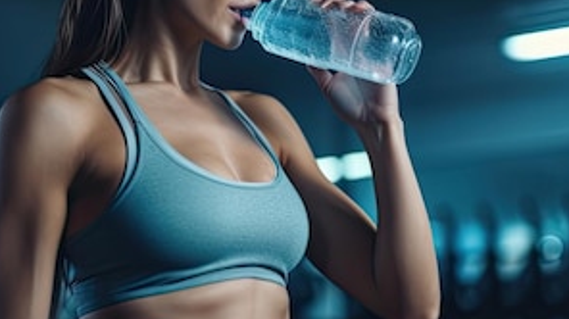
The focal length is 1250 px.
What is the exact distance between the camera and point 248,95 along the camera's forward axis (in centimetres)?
120

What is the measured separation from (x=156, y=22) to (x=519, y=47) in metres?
1.26

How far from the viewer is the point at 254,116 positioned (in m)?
1.18

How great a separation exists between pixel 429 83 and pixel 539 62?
210 mm

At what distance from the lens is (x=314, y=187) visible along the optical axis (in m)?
1.14

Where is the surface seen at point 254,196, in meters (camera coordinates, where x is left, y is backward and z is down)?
(0.02, -0.99, 0.03)

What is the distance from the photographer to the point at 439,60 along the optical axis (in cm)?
231

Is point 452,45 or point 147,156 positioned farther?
point 452,45

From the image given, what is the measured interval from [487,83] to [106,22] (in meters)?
1.27

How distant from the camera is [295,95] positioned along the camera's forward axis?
7.96 ft

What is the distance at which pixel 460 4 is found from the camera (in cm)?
231

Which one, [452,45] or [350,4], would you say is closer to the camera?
[350,4]

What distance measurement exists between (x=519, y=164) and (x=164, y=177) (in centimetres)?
134

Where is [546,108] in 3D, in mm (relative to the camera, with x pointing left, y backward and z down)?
(-463, -2202, -90)

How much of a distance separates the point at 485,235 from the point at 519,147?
0.55 ft

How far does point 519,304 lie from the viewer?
215cm

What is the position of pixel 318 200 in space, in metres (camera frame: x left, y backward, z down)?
(-0.03, -1.13, 0.04)

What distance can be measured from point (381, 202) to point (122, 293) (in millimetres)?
240

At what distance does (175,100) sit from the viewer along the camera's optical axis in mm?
1086

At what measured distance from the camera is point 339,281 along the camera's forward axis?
1.14 m
